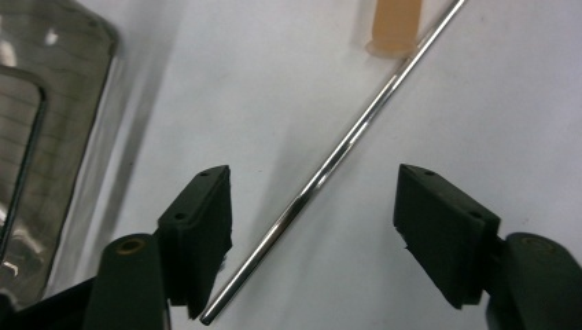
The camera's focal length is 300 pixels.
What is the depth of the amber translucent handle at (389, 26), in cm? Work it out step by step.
Physical size ≈ 1.7 cm
Edge pixels: (373, 25), (416, 30)
Size in the image = √((416 - 373)² + (30 - 25)²) = 43 px
Distance = focal length · physical size / size in the image = 300 · 1.7 / 43 = 11.9 cm
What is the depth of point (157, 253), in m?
0.063
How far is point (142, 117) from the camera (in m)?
0.143
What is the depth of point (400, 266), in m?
0.137
